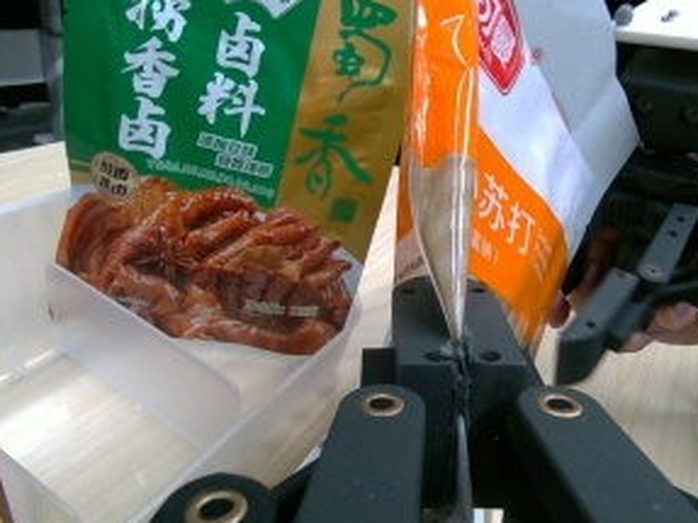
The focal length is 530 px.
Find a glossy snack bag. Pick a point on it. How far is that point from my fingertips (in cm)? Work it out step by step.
Where the fingertips would meet: at (436, 322), depth ~ 11.4 cm
Glossy snack bag: at (234, 93), depth ~ 24.6 cm
Forward = object depth - fingertip depth = 24.6 - 11.4 = 13.2 cm
Right of the fingertips ~ -8.3 cm
Down from the fingertips ~ -9.8 cm
Straight-line distance = sqrt(forward**2 + right**2 + down**2) = sqrt(13.2**2 + (-8.3)**2 + (-9.8)**2) = 18.4 cm
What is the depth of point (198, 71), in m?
0.24
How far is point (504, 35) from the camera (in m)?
0.11
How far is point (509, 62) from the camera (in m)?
0.12
